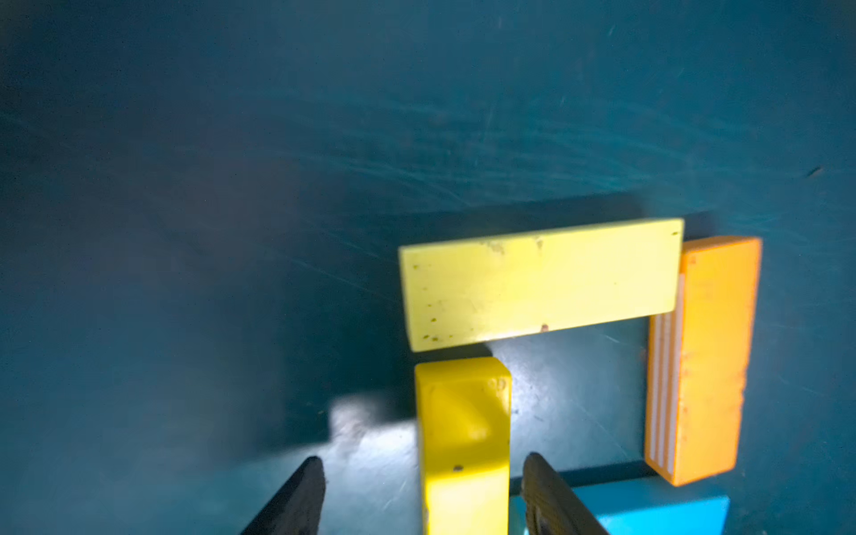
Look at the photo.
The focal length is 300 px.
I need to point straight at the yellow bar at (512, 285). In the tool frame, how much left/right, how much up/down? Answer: 0.027 m right, 0.046 m up
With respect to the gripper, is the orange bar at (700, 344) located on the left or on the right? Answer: right
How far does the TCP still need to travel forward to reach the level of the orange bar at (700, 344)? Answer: 0.024 m
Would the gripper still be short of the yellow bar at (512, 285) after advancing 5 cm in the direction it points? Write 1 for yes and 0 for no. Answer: 0
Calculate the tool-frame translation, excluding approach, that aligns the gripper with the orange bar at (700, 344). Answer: 0.099 m right, 0.022 m up
